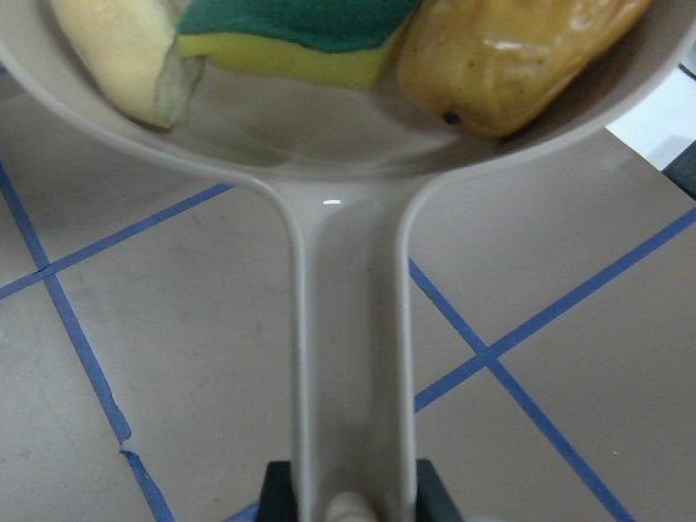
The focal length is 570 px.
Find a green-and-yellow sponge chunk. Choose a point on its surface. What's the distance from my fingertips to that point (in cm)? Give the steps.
Where the fingertips would meet: pixel (350, 498), depth ~ 16.0 cm
Green-and-yellow sponge chunk: pixel (318, 42), depth ~ 20.3 cm
Forward = object depth - fingertip depth = 20.3 - 16.0 = 4.3 cm
Right of the fingertips ~ -0.8 cm
Down from the fingertips ~ -14.8 cm
Straight-line distance = sqrt(forward**2 + right**2 + down**2) = sqrt(4.3**2 + (-0.8)**2 + (-14.8)**2) = 15.4 cm
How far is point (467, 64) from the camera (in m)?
0.183
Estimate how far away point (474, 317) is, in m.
0.419
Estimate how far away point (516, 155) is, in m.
0.162
